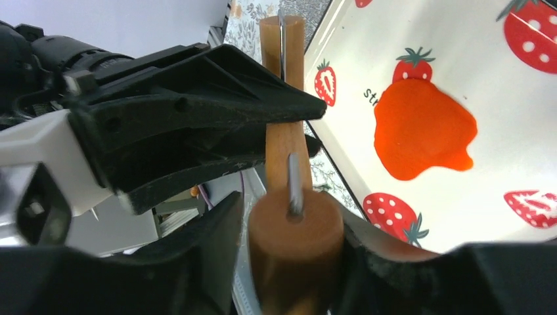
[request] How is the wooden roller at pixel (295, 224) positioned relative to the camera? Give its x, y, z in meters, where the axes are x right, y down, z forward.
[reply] [0.004, 0.020, 0.087]
